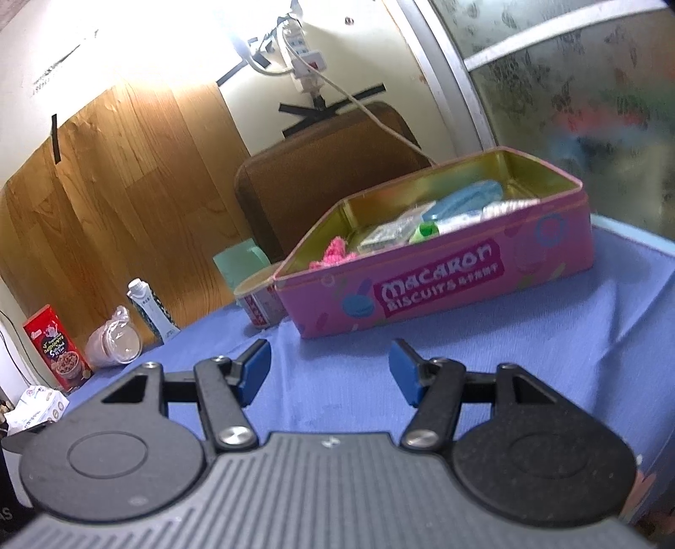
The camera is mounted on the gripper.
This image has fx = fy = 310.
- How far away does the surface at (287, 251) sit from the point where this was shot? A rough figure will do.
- 22in.
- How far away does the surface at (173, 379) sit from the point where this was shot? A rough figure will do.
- 3in.
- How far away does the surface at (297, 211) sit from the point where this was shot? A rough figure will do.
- 22in.
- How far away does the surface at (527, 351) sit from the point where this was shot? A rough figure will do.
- 7in.
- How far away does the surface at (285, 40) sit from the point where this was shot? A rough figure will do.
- 18in.
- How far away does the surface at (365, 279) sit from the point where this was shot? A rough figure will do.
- 11in.
